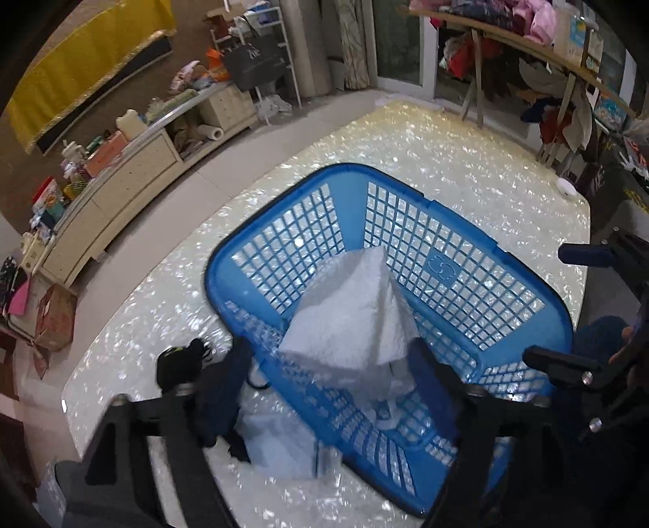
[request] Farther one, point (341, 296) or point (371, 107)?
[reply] point (371, 107)
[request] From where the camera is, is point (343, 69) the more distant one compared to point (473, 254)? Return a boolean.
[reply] true
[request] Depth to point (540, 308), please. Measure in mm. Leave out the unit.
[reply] 147
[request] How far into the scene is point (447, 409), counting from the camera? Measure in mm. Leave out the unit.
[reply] 65
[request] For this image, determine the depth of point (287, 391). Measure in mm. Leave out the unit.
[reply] 131
